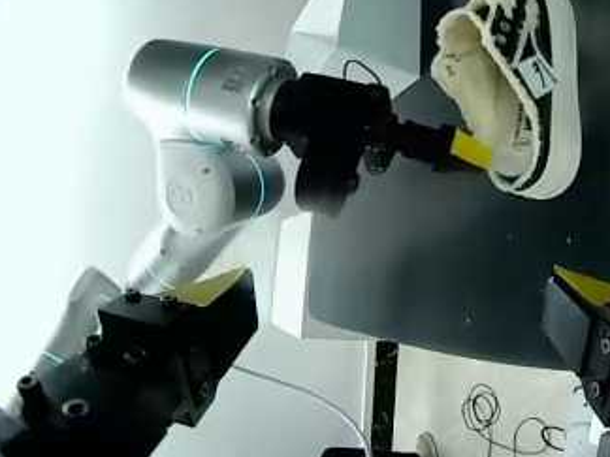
What is the Euclidean distance between pixel (492, 416) and pixel (524, 288)? Answer in m. Roughly is fine.
1.2 m.

I'd like to know the distance between pixel (260, 14) and pixel (458, 422). Answer in m. Roughly is fine.
2.0 m.

How far away does pixel (260, 14) sit from the point where this was shot? Answer in m. Roughly is fine.
1.7 m.

Quick one: depth of pixel (115, 273)? Answer in m. Roughly is fine.
1.5 m.

What is the direct line distance between pixel (115, 273) and pixel (609, 138)? Answer in m. Roughly is fine.
1.7 m.

